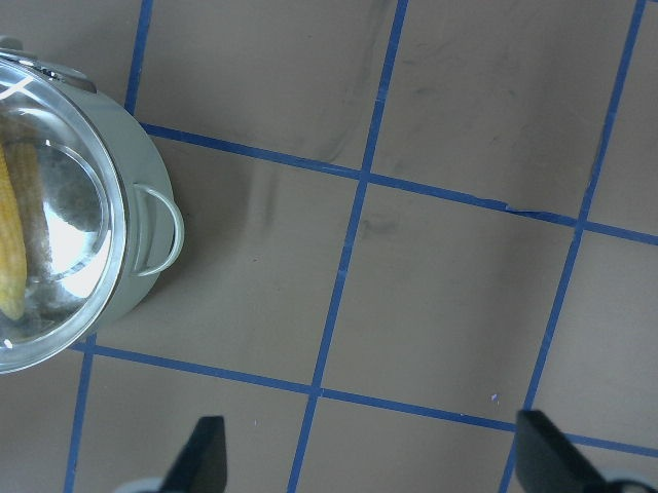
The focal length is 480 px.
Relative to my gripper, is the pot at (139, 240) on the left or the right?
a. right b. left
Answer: b
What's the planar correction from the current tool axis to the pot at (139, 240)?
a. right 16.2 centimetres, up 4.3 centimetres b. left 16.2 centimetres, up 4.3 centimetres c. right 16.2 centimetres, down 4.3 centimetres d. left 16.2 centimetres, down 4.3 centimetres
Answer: b
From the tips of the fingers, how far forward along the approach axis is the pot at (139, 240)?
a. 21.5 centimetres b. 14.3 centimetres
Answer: a
